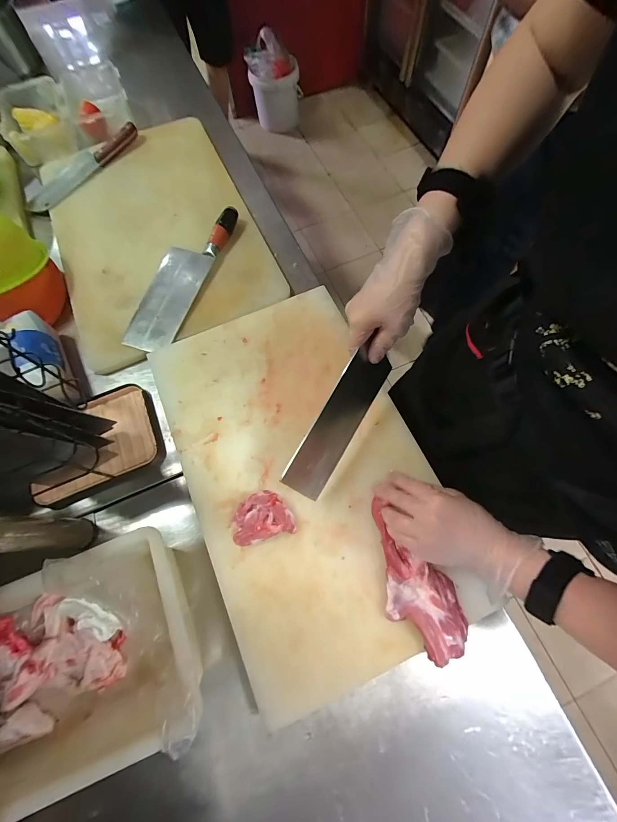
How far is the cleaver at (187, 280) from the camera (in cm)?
56.3
